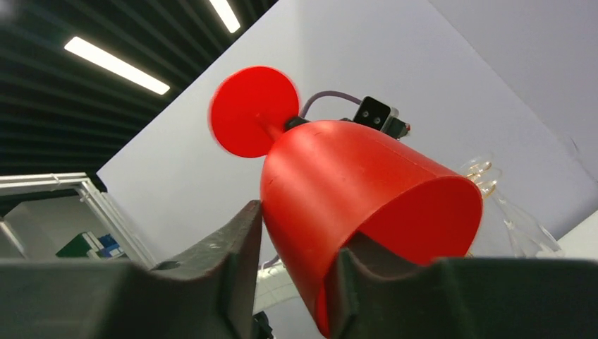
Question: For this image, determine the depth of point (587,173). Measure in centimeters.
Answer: 75.2 cm

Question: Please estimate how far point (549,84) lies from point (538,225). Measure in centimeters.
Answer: 34.9 cm

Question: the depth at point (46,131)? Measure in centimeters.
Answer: 230.4 cm

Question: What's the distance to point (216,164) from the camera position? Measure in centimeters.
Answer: 83.7 cm

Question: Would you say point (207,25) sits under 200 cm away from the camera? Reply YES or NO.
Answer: NO

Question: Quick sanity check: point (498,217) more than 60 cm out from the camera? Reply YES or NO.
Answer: YES

